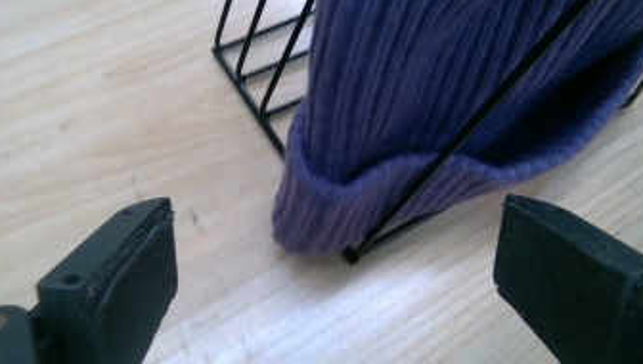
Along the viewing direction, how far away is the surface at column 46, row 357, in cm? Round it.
6 cm
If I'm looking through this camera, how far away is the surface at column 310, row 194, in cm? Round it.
14 cm
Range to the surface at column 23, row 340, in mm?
56 mm
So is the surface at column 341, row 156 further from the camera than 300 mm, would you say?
nope
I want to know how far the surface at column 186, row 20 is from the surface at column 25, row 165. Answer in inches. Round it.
5 in
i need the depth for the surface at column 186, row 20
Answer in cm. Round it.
28 cm
